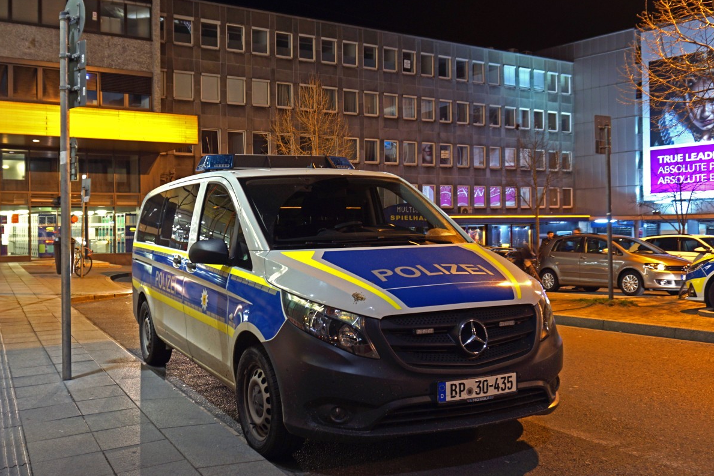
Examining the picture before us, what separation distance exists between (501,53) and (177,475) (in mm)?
60746

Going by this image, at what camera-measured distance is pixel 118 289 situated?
19.2m

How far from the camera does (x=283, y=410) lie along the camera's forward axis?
4.31 meters

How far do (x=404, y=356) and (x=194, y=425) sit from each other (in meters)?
1.91

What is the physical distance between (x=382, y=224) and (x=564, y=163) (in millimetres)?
61877

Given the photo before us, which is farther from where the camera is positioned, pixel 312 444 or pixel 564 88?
pixel 564 88

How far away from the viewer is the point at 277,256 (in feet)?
15.3

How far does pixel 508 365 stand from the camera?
431 cm

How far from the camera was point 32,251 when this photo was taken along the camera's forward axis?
1449 inches

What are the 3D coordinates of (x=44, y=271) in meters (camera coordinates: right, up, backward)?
(-11.75, -1.24, -27.56)

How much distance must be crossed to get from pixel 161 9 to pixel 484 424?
47446 millimetres

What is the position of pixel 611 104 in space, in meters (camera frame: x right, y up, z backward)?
(21.47, 11.32, -61.47)

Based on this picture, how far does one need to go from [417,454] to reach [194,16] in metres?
47.4

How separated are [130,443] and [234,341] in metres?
0.95

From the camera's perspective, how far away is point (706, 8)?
46.8ft

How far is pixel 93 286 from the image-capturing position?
20.2 metres

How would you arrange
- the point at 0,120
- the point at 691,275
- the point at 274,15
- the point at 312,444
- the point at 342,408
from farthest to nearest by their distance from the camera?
the point at 274,15, the point at 0,120, the point at 691,275, the point at 312,444, the point at 342,408

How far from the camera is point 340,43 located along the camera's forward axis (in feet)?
175

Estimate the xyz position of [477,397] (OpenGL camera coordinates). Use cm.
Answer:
(70, -92, -421)

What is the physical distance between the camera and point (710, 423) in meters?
5.41

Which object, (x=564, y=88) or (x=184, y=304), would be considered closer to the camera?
(x=184, y=304)

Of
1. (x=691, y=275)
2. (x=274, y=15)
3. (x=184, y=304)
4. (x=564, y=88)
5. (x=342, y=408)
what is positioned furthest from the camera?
(x=564, y=88)

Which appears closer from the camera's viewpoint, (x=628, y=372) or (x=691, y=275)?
(x=628, y=372)
